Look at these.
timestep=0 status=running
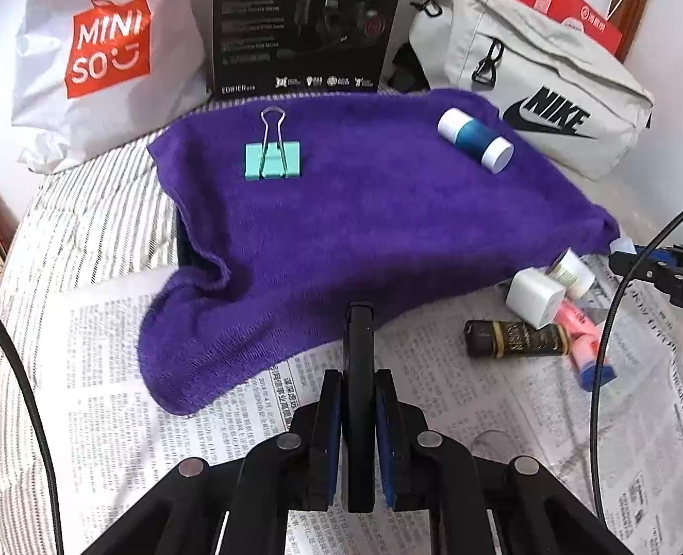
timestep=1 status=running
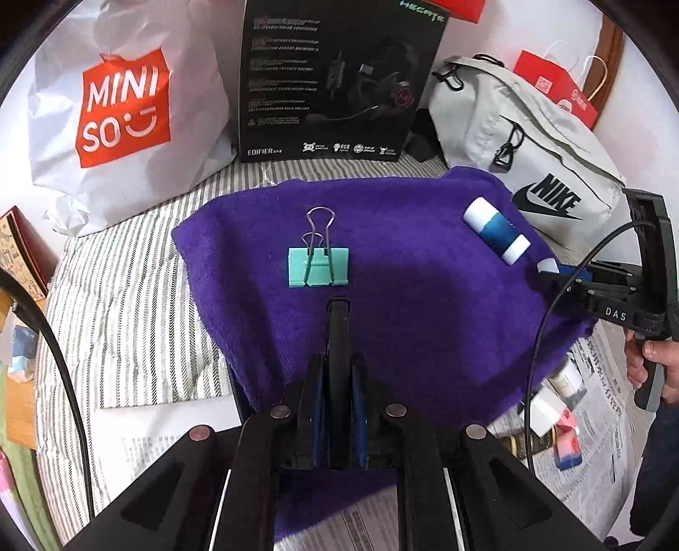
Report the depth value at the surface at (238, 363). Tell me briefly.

4.6 inches from the camera.

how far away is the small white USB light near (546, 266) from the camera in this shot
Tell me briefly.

7.7 inches.

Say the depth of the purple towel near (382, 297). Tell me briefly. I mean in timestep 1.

7.4 inches from the camera.

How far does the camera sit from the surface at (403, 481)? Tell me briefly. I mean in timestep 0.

Somewhere near 2.4 inches.

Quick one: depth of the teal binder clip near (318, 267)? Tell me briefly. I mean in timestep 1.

Maybe 7.0 inches.

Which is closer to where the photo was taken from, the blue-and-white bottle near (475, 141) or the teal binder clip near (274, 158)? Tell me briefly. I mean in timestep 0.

That would be the teal binder clip.

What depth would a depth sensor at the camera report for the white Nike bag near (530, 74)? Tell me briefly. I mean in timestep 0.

Close to 10.8 inches.

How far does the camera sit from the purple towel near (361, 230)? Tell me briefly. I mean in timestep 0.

The depth is 8.1 inches.

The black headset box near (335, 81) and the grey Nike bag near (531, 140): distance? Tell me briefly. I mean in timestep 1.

Somewhere around 9.8 inches.

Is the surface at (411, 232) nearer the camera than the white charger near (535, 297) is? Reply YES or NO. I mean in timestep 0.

NO

